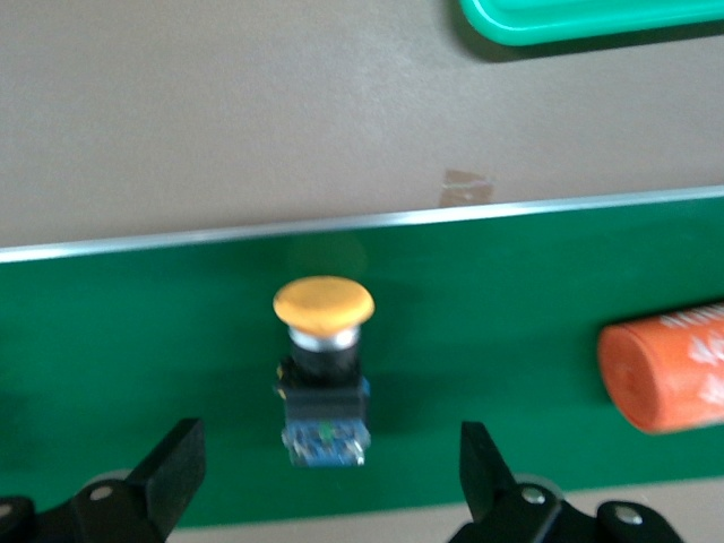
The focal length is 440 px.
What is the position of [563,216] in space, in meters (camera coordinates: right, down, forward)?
(0.085, -0.024, 0.187)

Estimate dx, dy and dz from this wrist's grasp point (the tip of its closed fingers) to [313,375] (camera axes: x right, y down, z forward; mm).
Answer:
(-10, -18, 15)

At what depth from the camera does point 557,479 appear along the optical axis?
22.0 centimetres

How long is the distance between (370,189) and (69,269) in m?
0.152

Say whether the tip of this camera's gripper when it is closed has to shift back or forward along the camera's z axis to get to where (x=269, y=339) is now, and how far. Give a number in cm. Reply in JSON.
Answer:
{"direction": "forward", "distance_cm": 3.4}

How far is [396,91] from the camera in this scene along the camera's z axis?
237 mm

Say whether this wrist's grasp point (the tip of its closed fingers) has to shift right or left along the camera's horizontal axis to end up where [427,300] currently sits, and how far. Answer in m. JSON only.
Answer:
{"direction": "right", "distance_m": 0.038}

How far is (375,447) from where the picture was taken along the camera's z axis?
0.213 metres

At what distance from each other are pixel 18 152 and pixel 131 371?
0.474 ft

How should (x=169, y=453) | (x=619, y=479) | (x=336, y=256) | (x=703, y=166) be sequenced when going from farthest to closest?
(x=703, y=166) > (x=619, y=479) > (x=336, y=256) > (x=169, y=453)

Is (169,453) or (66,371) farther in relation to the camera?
(66,371)

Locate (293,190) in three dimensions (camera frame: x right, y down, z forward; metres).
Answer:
(-0.041, -0.047, 0.249)

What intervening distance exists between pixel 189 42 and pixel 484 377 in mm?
226

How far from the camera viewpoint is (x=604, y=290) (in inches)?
7.71

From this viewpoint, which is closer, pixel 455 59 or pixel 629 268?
pixel 629 268

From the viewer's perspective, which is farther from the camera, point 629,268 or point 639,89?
point 639,89

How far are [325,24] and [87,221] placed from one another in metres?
0.172

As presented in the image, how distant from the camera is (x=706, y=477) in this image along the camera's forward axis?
22.3 centimetres

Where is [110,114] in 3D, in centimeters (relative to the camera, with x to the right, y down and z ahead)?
(-13.8, -8.6, 23.5)

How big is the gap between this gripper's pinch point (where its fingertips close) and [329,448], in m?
0.020

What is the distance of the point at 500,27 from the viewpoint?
207 mm

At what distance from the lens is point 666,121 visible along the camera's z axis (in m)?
0.246

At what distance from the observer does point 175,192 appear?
0.247m

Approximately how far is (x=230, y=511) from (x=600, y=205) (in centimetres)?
22.9

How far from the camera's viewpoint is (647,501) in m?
0.314

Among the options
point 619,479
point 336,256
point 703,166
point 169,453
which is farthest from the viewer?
point 703,166

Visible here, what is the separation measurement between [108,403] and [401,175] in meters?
0.188
